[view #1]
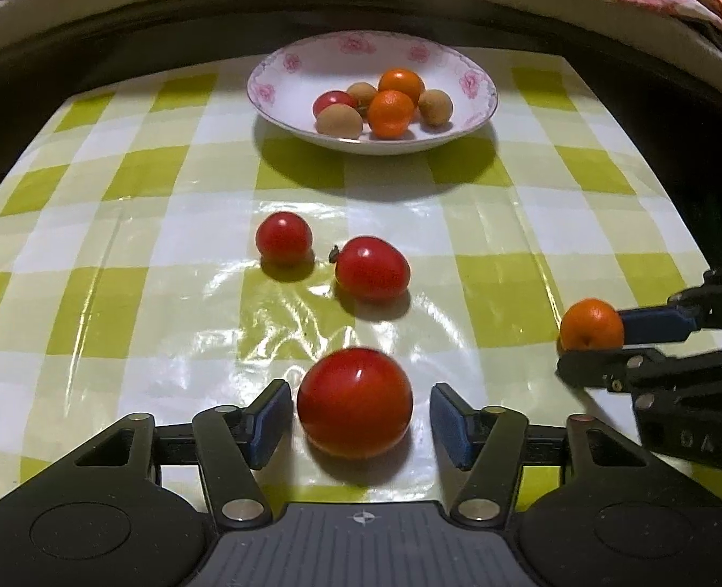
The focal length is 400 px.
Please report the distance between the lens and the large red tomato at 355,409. About 0.124 meters.
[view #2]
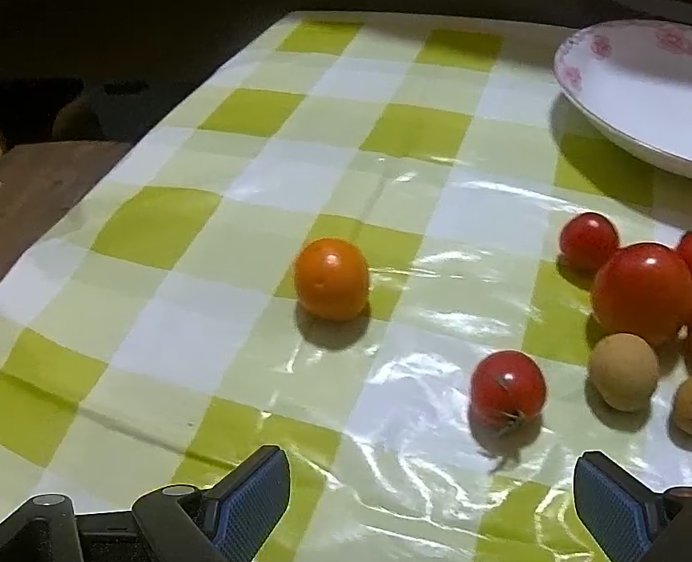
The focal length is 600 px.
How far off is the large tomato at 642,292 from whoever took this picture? About 0.211 meters.
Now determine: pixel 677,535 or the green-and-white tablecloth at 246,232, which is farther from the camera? The green-and-white tablecloth at 246,232.
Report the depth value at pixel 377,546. About 0.186 meters.
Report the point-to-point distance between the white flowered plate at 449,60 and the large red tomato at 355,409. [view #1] About 0.300 meters.
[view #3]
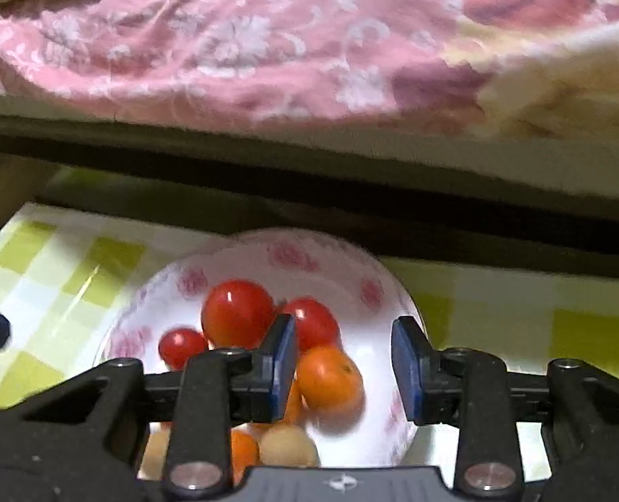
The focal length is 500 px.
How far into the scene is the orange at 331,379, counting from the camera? About 0.225 meters.
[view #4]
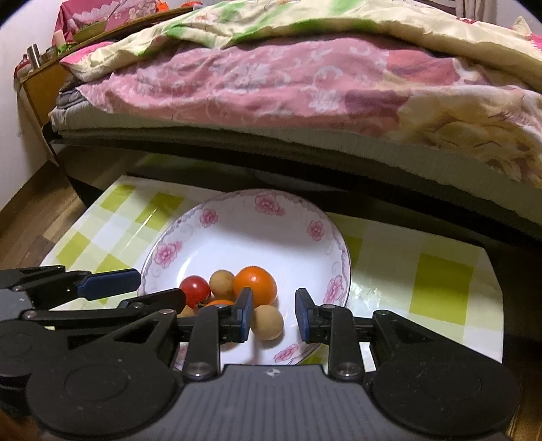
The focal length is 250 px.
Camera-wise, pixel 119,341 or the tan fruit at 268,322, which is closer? Pixel 119,341.
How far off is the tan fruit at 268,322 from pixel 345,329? About 0.098 meters.
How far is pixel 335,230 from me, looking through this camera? About 0.202 meters.
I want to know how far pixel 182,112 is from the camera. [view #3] About 0.242 meters.
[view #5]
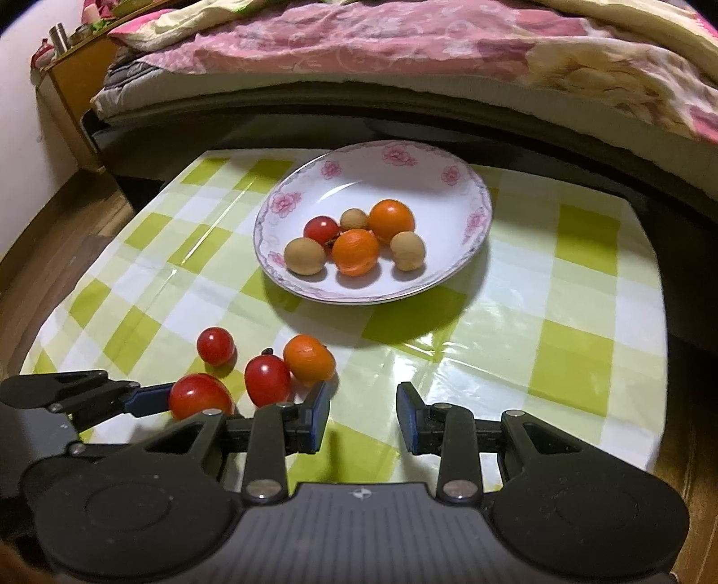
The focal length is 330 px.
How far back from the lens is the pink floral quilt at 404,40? About 0.198 meters.
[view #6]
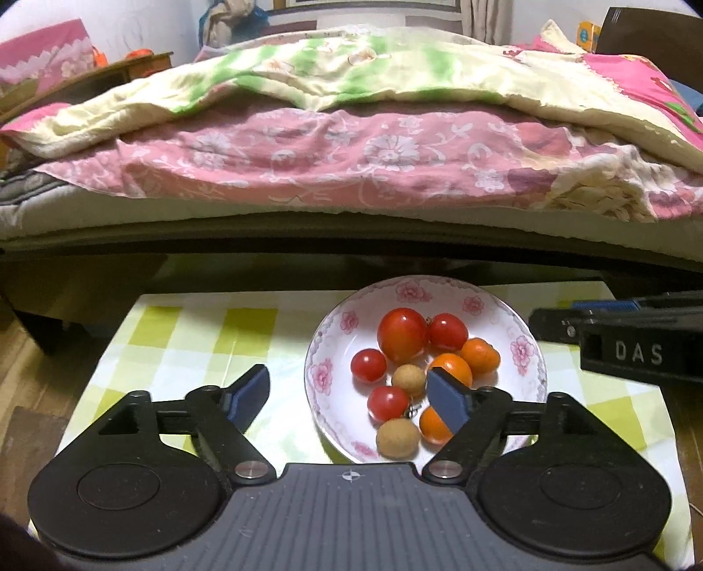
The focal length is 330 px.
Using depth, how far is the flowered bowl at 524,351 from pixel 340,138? About 0.228 meters.
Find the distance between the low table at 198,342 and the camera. About 0.294 meters.
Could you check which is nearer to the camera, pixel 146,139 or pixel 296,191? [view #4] Pixel 296,191.
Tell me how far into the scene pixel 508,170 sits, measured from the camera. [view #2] About 0.315 meters.
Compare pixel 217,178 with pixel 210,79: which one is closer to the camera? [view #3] Pixel 210,79.
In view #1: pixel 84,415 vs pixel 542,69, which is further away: Pixel 542,69.
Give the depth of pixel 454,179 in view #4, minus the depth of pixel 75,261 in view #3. -0.215 meters.
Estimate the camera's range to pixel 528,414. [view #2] About 0.201 meters.
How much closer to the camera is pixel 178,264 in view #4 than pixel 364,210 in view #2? 0.066 meters.
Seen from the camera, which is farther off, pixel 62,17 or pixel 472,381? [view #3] Pixel 62,17.
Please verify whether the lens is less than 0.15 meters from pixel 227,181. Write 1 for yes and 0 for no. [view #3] 0
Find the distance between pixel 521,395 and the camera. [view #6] About 0.216 meters.
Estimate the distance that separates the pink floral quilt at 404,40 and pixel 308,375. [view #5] About 0.258 meters.
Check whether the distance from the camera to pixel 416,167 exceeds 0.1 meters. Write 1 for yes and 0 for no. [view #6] 1
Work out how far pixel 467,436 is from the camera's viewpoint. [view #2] About 0.212 meters.
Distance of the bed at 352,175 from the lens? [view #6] About 0.225 meters.
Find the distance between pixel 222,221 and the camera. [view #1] About 0.220 meters.
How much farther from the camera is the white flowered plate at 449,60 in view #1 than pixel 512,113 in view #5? 0.072 meters.
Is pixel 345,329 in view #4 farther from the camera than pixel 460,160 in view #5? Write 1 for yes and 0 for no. 0
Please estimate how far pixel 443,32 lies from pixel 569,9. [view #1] About 0.136 meters.
